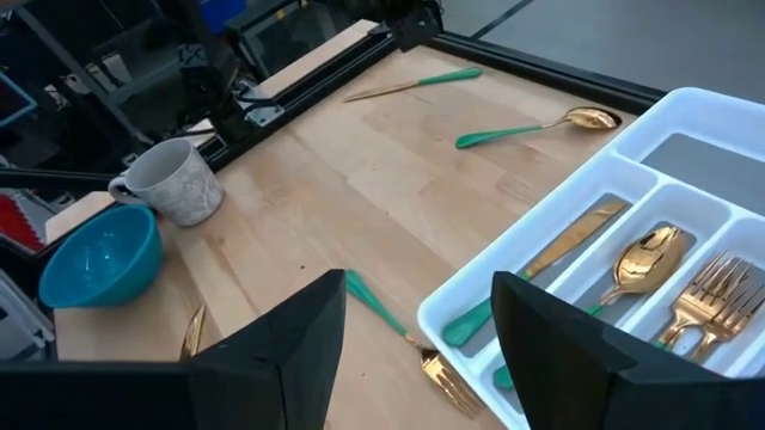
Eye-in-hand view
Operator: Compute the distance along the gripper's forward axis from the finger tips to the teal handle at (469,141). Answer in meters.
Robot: 0.42 m
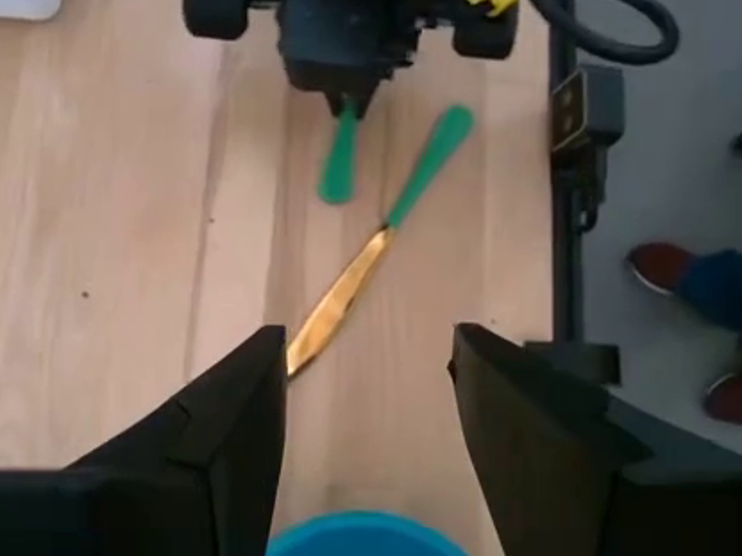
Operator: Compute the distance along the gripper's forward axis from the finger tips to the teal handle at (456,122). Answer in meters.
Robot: 0.31 m
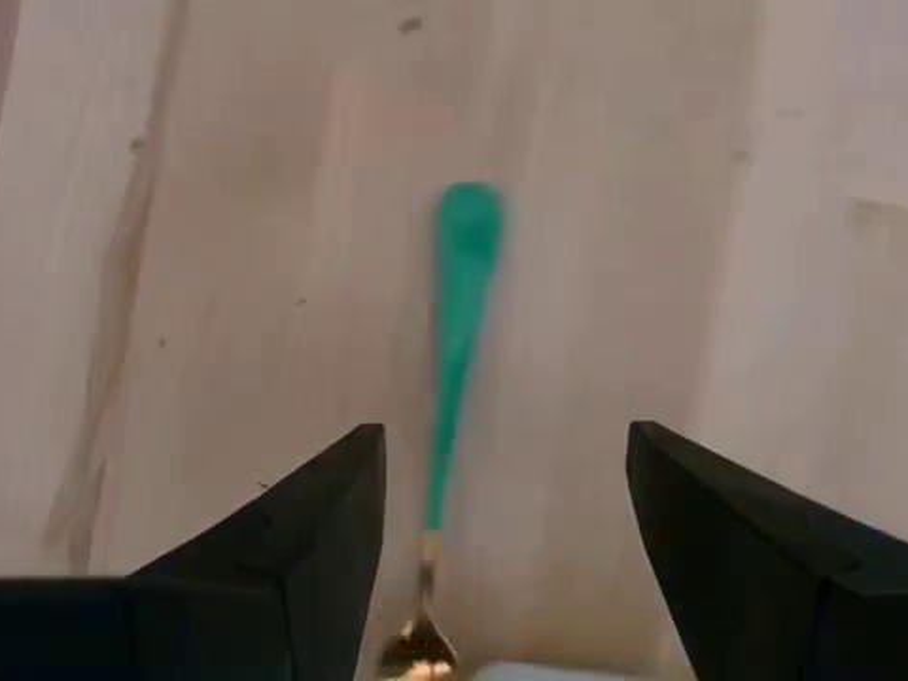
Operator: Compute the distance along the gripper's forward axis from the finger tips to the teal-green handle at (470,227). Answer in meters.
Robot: 0.10 m
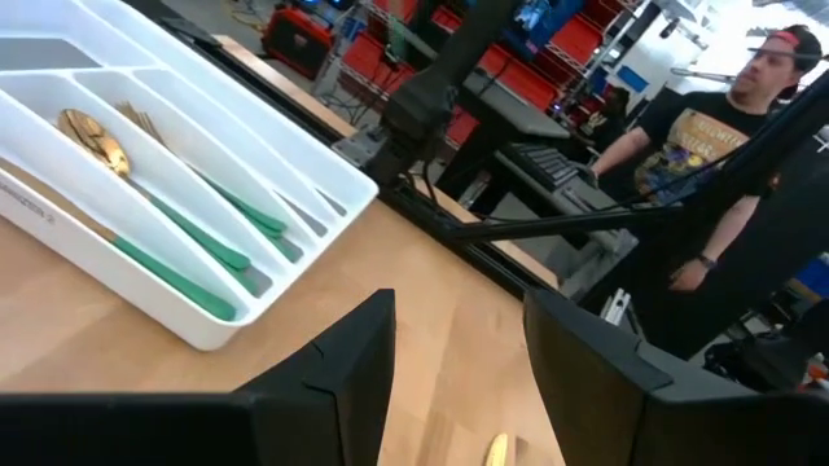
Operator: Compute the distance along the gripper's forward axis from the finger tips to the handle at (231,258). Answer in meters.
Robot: 0.22 m
